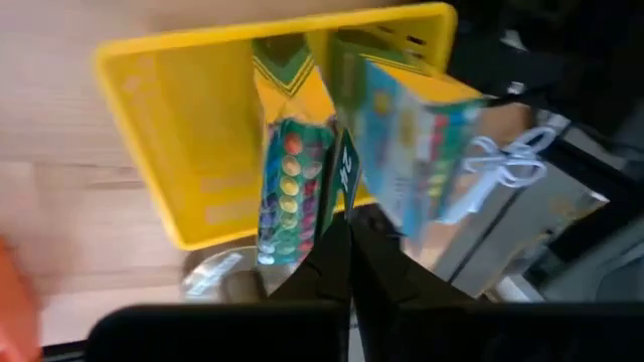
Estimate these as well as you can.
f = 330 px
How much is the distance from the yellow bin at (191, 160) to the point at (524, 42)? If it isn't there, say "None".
19.9 cm

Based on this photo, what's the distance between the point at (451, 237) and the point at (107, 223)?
33.8 cm

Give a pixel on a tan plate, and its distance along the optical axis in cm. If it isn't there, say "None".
None

